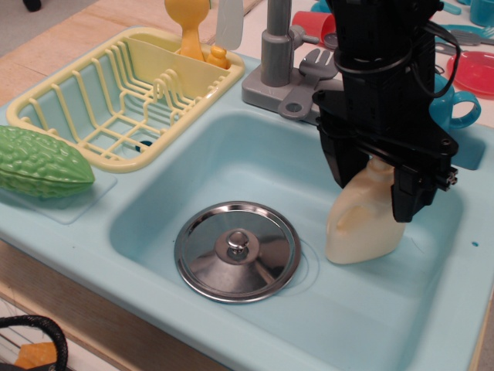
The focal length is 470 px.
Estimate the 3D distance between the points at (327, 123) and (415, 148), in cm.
6.9
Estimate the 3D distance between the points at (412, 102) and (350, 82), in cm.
3.9
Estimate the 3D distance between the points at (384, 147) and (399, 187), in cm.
2.6
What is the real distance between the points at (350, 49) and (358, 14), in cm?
2.1
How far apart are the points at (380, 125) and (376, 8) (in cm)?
6.7
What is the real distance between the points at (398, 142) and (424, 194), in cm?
5.4
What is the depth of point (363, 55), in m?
0.239
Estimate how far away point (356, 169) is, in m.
0.331
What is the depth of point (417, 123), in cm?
26.3
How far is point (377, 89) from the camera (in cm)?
24.4
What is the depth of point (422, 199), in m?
0.295
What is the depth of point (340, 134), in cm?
30.2
